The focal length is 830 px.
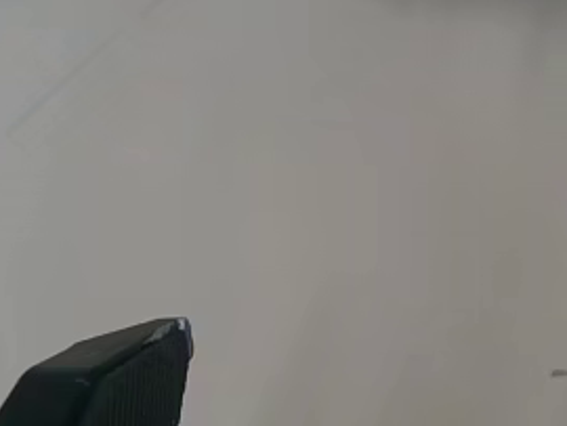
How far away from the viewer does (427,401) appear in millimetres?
233

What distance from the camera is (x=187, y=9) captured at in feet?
1.304

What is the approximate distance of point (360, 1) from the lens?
0.388 meters

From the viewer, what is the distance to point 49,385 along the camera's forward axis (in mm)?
76

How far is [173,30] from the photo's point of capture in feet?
1.272

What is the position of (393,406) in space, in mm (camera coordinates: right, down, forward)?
(32, 56, 234)

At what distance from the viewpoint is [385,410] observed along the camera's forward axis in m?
0.233

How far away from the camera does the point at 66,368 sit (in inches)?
3.12

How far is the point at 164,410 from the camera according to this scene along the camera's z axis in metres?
0.093

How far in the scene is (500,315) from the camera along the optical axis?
0.823 ft
